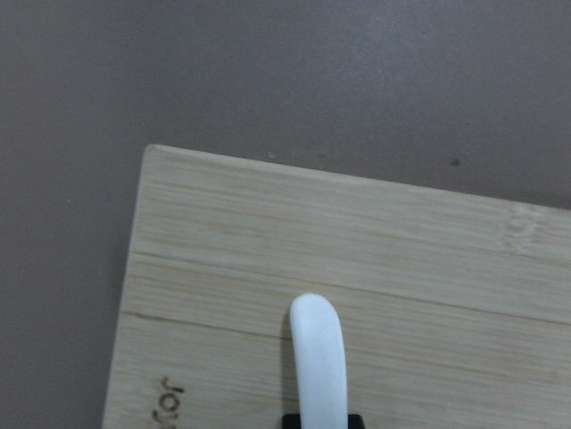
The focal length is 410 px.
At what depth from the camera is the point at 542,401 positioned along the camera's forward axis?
15.4 cm

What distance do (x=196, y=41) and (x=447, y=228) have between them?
125mm

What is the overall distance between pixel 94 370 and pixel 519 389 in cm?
16.8

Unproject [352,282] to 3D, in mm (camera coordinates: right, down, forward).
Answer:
(25, 26, 154)

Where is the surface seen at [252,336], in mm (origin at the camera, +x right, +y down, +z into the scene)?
(-13, 46, 154)

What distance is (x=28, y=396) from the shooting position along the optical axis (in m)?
0.17

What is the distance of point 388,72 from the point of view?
0.559 ft

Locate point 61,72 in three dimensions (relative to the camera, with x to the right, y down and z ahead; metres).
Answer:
(-0.094, -0.058, 0.171)

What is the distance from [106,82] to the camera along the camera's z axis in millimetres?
171

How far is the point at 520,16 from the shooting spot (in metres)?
0.17

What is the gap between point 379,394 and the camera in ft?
0.51

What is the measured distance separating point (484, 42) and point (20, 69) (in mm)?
193

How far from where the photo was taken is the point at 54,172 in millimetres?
171

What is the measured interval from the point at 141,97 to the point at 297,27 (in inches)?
2.79

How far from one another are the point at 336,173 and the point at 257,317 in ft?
0.20

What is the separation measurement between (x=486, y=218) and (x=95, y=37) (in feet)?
0.56

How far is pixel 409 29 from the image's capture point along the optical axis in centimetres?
17.0

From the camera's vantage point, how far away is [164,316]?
6.05 inches
